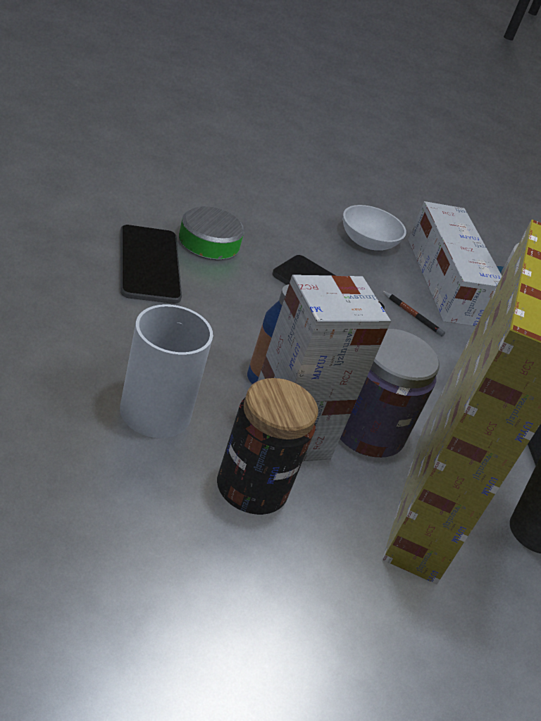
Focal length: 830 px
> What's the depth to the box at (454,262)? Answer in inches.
I'd estimate 44.4 inches.
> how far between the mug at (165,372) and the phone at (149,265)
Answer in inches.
Roughly 11.9 inches.
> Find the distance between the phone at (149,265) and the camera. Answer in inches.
Somewhere near 41.4 inches.
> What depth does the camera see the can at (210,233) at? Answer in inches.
It's 43.1 inches away.
